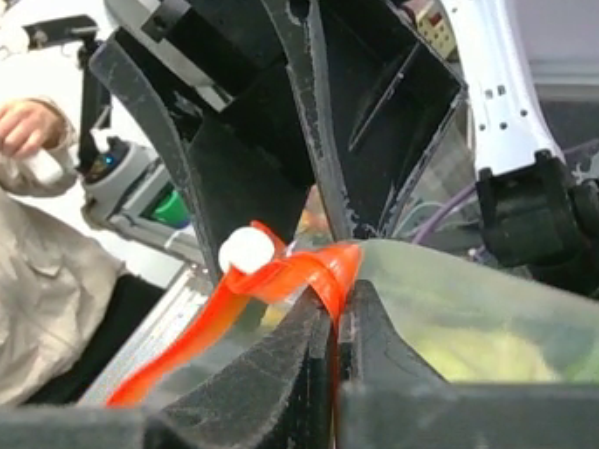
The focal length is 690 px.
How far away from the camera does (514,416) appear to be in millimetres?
33

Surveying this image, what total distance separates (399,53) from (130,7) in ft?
0.37

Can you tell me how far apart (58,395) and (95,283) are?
19.2 centimetres

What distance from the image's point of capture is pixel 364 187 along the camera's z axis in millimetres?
208

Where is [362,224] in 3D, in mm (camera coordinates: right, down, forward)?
(19, 0, 202)

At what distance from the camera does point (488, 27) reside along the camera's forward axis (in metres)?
0.53

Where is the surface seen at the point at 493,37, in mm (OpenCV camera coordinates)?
(153, -147, 524)

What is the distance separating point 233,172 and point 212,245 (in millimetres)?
34

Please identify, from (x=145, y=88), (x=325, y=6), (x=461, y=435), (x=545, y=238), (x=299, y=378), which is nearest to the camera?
(x=461, y=435)

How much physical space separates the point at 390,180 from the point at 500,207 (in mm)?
313

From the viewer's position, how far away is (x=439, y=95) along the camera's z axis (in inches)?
9.57

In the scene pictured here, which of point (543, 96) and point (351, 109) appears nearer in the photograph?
point (351, 109)

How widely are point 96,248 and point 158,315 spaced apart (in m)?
0.39

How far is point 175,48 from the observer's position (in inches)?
10.59

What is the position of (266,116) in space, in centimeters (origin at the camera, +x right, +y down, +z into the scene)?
(-1.3, -4.3, 27.5)

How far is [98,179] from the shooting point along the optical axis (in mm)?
1103

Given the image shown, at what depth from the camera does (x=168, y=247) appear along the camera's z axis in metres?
0.99

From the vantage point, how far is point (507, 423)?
33 mm

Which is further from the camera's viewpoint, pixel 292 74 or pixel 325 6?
pixel 325 6

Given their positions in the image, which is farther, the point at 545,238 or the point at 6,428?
the point at 545,238

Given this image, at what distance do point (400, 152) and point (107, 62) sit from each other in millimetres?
124

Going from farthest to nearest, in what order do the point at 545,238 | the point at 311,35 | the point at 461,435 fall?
the point at 545,238, the point at 311,35, the point at 461,435

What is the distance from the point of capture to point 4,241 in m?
1.15
